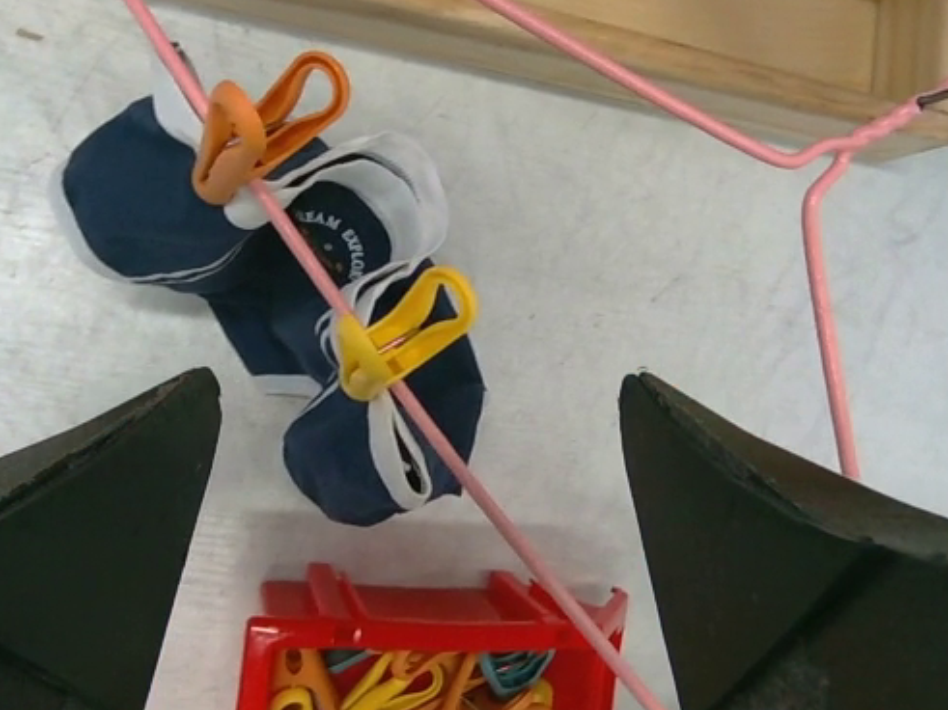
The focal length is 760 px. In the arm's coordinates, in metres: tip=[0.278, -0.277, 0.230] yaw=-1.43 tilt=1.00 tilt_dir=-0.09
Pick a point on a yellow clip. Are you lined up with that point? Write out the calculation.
Yellow clip: at (385, 350)
Spot straight below the gripper: (380, 381)
Error right in the image ≈ 0.001 m
Error up in the image ≈ 0.008 m
Image right, in the arm's axes = (cos(yaw), sin(yaw)) = (cos(-1.43), sin(-1.43)) = (0.140, -0.990)
Image up, in the arm's axes = (-sin(yaw), cos(yaw)) = (0.990, 0.140)
Move = error right × image right + error up × image up = 0.001 × (0.140, -0.990) + 0.008 × (0.990, 0.140) = (0.008, 0.000) m
Goal = tip + move = (0.278, -0.277) + (0.008, 0.000) = (0.286, -0.277) m
Distance to move = √(0.008² + 0.000²) = 0.008 m
Lined up (within 0.02 m)? 0.008 < 0.02, so yes
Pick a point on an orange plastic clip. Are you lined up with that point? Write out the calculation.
Orange plastic clip: at (251, 137)
Spot straight below the gripper: (380, 381)
Error right in the image ≈ -0.033 m
Error up in the image ≈ 0.053 m
Image right, in the arm's axes = (cos(yaw), sin(yaw)) = (cos(-1.43), sin(-1.43)) = (0.140, -0.990)
Image up, in the arm's axes = (-sin(yaw), cos(yaw)) = (0.990, 0.140)
Move = error right × image right + error up × image up = -0.033 × (0.140, -0.990) + 0.053 × (0.990, 0.140) = (0.048, 0.040) m
Goal = tip + move = (0.278, -0.277) + (0.048, 0.040) = (0.326, -0.237) m
Distance to move = √(0.048² + 0.040²) = 0.062 m
Lined up (within 0.02 m)? 0.062 ≥ 0.02, so no
